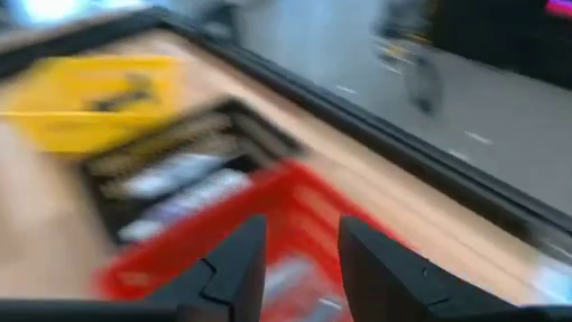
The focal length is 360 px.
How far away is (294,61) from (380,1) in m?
1.211

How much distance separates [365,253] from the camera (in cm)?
8.4

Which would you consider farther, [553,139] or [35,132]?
[553,139]

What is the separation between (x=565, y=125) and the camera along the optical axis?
5.627 ft

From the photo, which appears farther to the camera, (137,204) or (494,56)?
(494,56)

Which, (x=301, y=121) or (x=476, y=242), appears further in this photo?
(x=301, y=121)

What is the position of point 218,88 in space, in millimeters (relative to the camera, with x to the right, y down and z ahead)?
(-85, -91, 458)

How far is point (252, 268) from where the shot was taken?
2.93 inches

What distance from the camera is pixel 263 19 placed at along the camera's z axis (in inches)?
112.78

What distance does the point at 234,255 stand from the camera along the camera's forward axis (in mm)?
76

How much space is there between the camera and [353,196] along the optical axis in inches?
12.43

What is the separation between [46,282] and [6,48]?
17.81 inches

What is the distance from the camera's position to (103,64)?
0.410m

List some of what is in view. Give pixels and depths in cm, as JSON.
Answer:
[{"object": "red basket", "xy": [289, 244], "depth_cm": 27.5}]

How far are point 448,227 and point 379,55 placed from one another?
7.201 ft

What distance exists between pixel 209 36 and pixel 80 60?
192 millimetres

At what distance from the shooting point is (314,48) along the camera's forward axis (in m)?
2.426

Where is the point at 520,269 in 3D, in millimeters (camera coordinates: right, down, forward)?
(166, 77, 259)
